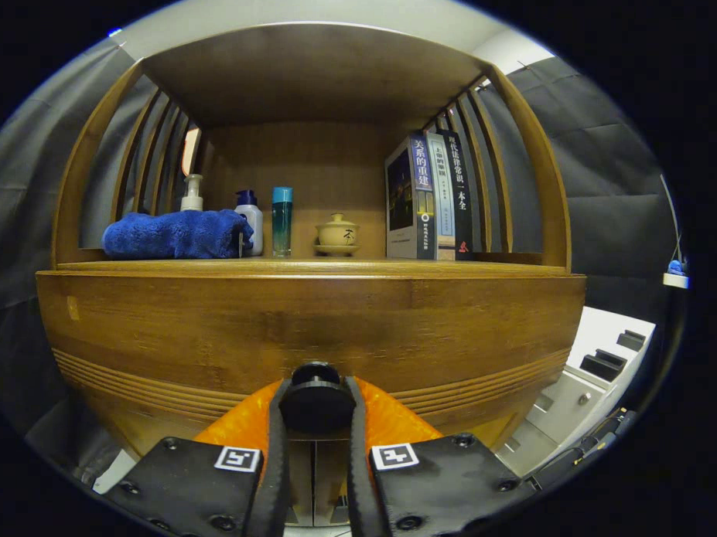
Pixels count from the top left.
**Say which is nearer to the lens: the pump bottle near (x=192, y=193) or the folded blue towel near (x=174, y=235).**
the folded blue towel

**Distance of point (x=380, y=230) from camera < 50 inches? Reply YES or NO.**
YES

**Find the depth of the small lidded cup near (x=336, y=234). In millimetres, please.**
461 millimetres

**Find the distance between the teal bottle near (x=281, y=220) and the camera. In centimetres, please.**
45.3 centimetres

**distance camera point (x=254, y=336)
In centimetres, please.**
15.5 centimetres

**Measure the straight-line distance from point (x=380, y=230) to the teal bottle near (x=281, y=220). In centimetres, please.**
22.5 centimetres

